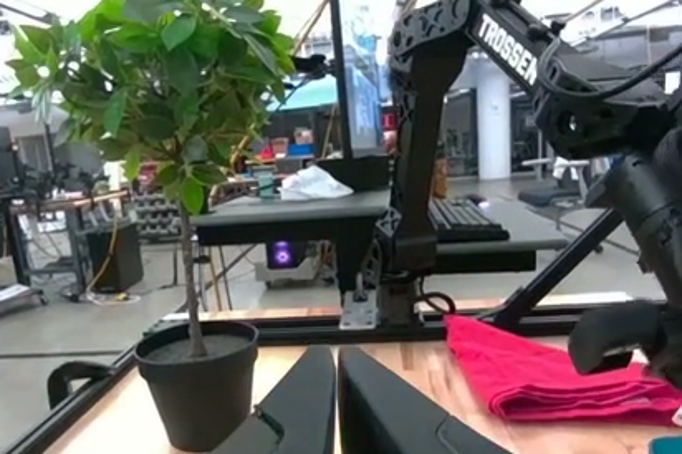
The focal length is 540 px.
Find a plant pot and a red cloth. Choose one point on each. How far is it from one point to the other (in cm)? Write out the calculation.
Plant pot: at (199, 386), depth ≈ 49.2 cm
Red cloth: at (525, 383), depth ≈ 55.2 cm
Offset across the image ≈ 32.7 cm
Depth offset = 55.2 − 49.2 = 6.0 cm
Total distance = √(offset across the image² + depth offset²) = √(32.7² + 6.0²) = 33.2 cm
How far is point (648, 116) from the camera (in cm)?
35.1
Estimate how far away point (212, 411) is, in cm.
50.2
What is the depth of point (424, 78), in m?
0.58
